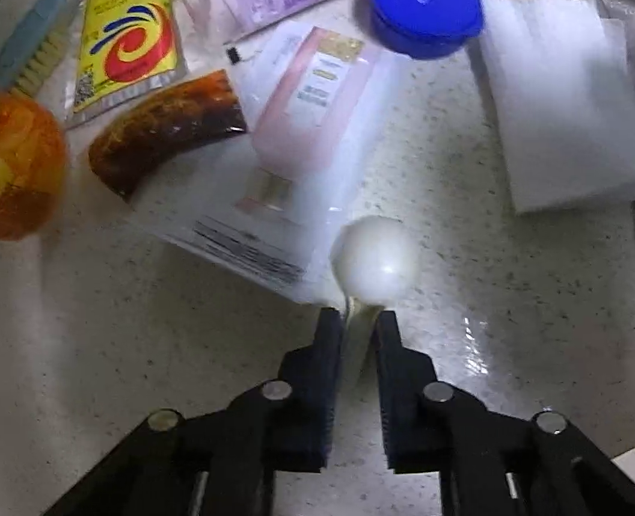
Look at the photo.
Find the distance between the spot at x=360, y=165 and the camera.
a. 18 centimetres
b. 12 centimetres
b
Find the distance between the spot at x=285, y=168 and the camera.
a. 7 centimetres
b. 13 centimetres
b
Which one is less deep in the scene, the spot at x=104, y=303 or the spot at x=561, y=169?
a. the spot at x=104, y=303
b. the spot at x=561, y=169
b
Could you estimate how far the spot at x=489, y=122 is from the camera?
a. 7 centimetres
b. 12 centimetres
b
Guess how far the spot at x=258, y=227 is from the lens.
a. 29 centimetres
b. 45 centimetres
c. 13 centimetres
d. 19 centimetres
c
